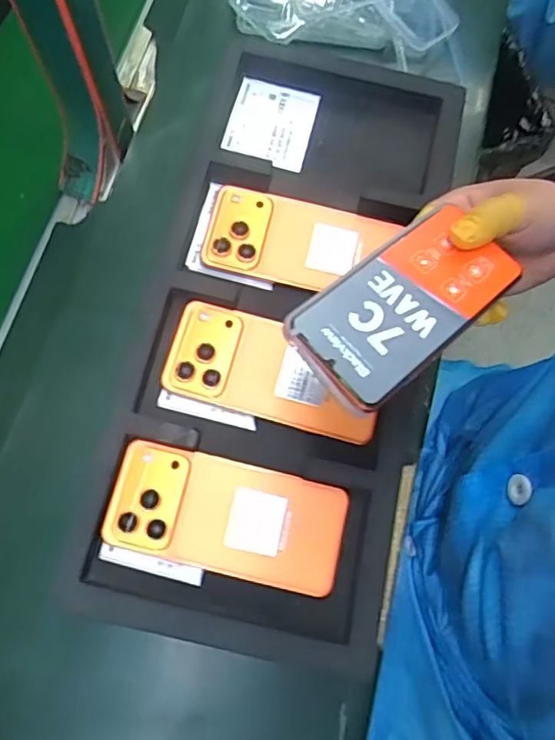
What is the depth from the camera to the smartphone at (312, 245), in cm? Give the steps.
Edges: (218, 191), (397, 234)
Actual size across the view: about 14.9 cm
Size in pixels = sqrt((397 - 218)^2 + (234 - 191)^2) = 184 px
Focal length: about 580 px
Depth = focal length * actual size / size in pixels = 580 * 14.9 / 184 = 47.0 cm
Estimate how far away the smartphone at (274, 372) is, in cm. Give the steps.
Edges: (167, 356), (377, 415)
Actual size across the view: about 16.4 cm
Size in pixels = sqrt((377 - 167)^2 + (415 - 356)^2) = 218 px
Depth = focal length * actual size / size in pixels = 580 * 16.4 / 218 = 43.6 cm
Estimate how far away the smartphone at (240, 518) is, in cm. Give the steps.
Edges: (111, 490), (341, 547)
Actual size across the view: about 16.6 cm
Size in pixels = sqrt((341 - 111)^2 + (547 - 490)^2) = 237 px
Depth = focal length * actual size / size in pixels = 580 * 16.6 / 237 = 40.6 cm
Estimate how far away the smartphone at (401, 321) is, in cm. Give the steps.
Edges: (325, 385), (494, 242)
Actual size across the view: about 14.4 cm
Size in pixels = sqrt((494 - 325)^2 + (385 - 242)^2) = 221 px
Depth = focal length * actual size / size in pixels = 580 * 14.4 / 221 = 37.8 cm
